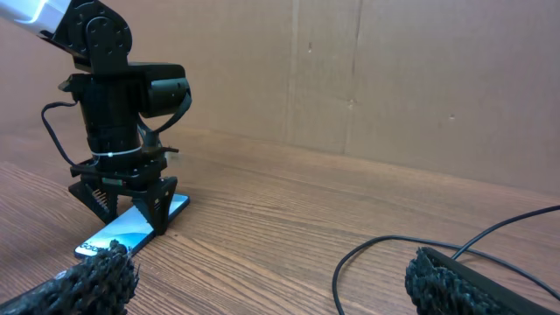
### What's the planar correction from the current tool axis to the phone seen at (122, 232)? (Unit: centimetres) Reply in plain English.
In the tool frame, pointing the fingers straight at the phone seen at (122, 232) calls for a shift of 21.2 centimetres to the left and 18.2 centimetres down.

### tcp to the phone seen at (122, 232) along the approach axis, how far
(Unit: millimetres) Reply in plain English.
Only counting the approach direction, the phone seen at (122, 232) is forward of the fingertip plane by 233 millimetres.

